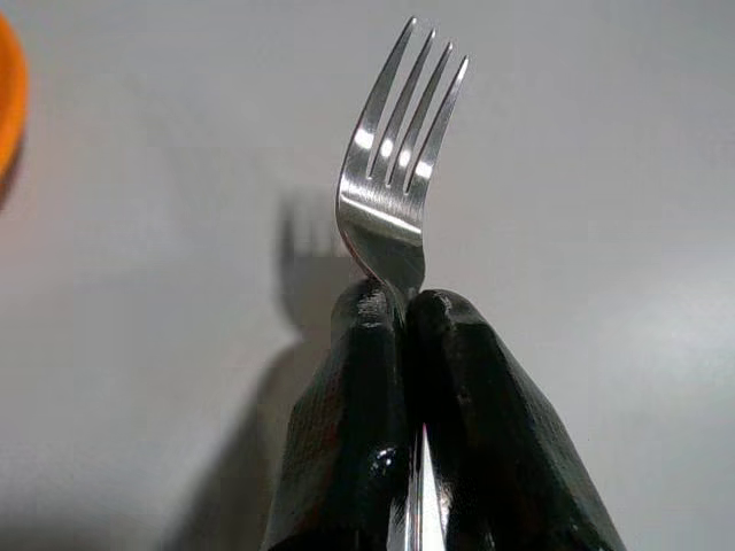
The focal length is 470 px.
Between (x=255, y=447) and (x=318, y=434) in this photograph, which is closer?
(x=318, y=434)

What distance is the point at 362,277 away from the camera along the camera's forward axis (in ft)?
0.392

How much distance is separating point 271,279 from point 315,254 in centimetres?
1.3

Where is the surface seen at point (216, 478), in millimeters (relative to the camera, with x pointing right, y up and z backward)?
(-31, -41, -94)

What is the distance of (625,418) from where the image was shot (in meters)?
0.121

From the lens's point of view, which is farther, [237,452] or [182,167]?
[182,167]

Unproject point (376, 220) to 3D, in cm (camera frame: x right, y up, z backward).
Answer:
(0.2, 1.2, -11.0)

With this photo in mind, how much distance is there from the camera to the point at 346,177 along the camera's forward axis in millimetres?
109

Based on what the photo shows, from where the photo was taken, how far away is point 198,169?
4.96 inches

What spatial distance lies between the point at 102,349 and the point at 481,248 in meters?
0.097

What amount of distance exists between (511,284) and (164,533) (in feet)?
0.329

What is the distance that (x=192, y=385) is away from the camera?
10.1 cm

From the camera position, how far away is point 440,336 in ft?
0.249

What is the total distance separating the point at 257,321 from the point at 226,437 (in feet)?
0.087

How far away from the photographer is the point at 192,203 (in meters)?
0.121

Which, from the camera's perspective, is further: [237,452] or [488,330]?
[237,452]

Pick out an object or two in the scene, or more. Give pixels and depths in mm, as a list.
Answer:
- silver fork [396,172]: 116 mm

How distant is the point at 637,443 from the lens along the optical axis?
0.118 meters
